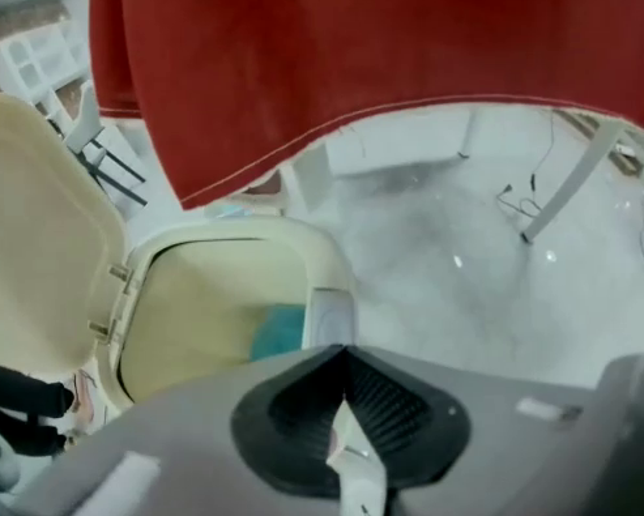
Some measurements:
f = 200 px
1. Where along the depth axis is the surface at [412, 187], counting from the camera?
0.679 metres
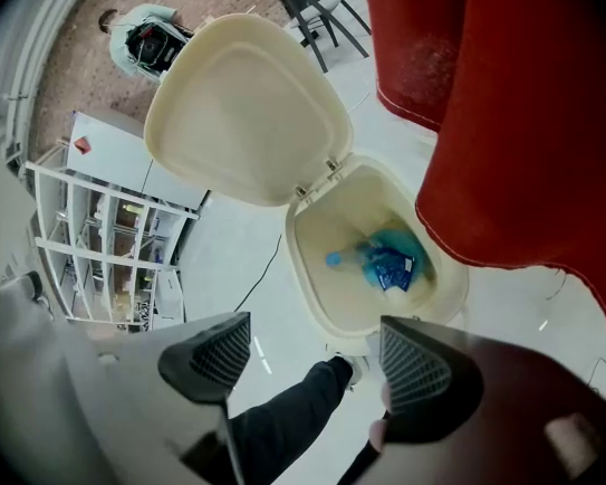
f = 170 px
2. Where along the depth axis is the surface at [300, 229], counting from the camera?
0.304 metres
